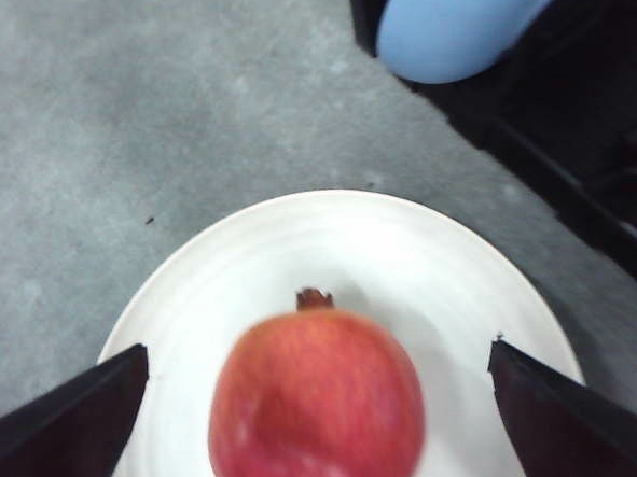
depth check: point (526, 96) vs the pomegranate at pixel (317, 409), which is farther point (526, 96)
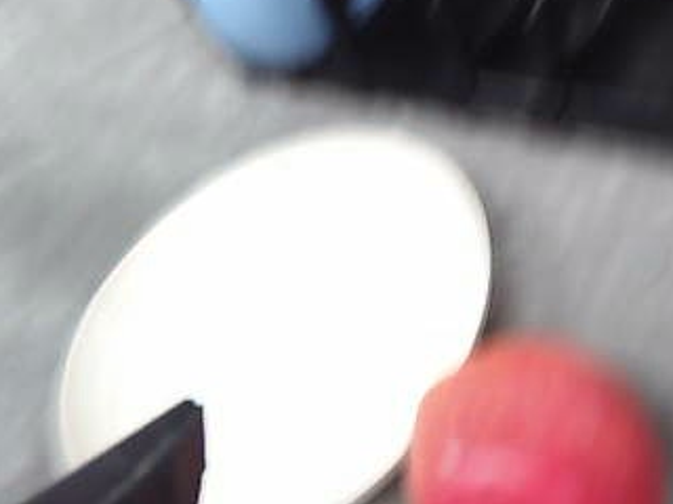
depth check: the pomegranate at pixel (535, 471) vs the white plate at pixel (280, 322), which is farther white plate
